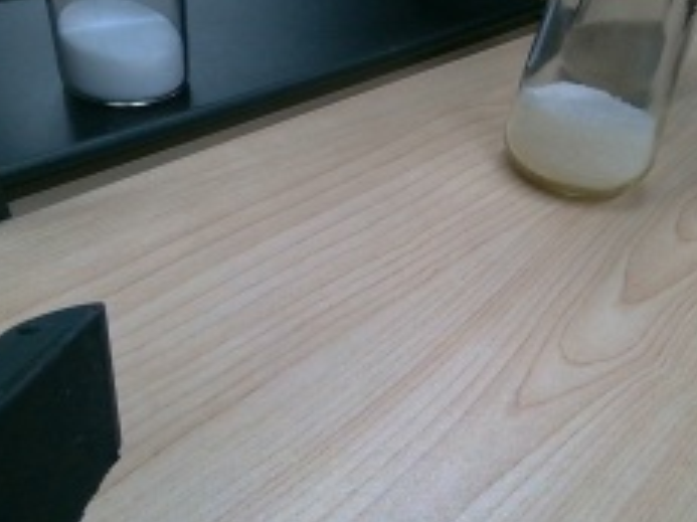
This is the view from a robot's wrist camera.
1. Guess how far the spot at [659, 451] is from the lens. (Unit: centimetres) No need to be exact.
20
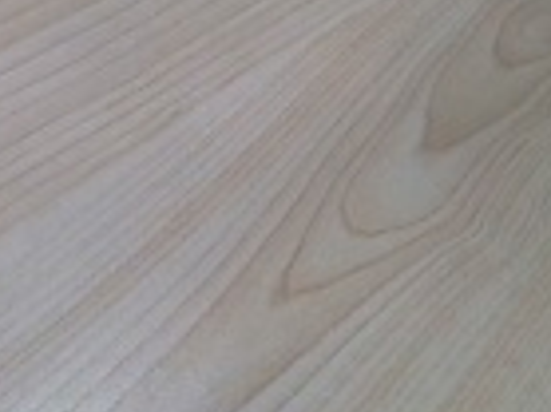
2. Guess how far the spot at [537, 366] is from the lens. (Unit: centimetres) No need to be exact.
22
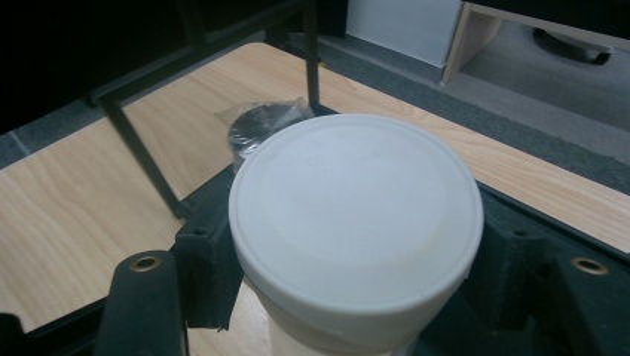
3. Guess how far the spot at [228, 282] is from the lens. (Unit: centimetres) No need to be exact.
8
